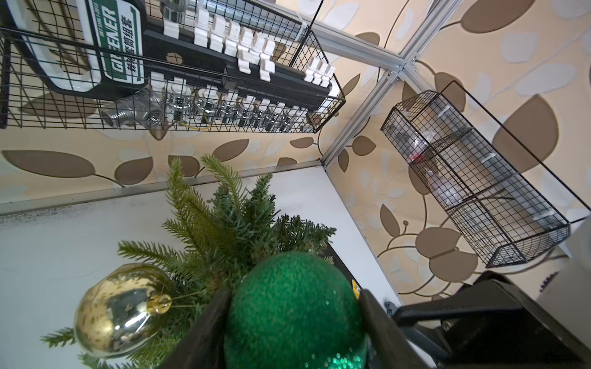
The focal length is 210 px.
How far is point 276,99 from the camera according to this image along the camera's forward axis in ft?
0.938

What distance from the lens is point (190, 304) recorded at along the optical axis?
0.164 meters

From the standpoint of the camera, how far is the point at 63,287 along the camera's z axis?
0.361 metres

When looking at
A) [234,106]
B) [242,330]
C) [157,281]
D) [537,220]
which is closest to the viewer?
[242,330]

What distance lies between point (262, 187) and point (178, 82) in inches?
5.84

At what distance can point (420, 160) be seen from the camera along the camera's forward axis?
1.530 feet

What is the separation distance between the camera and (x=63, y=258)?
1.248 feet

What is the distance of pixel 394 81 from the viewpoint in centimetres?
61.7

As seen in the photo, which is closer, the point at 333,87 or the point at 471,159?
the point at 333,87

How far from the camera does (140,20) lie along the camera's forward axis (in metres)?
0.171

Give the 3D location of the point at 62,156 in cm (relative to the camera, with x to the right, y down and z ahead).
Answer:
(-43.2, -4.9, 38.2)

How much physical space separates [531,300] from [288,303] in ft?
0.589

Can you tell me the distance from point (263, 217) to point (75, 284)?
43.0 cm

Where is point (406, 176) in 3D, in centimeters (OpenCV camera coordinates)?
(35.1, -2.2, 65.0)

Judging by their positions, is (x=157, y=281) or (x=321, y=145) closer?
(x=157, y=281)

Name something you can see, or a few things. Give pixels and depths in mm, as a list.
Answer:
- gold bauble (118, 309): 138 mm
- green glitter bauble (295, 306): 69 mm

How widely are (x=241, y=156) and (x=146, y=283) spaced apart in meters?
0.497

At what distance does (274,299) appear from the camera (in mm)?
71
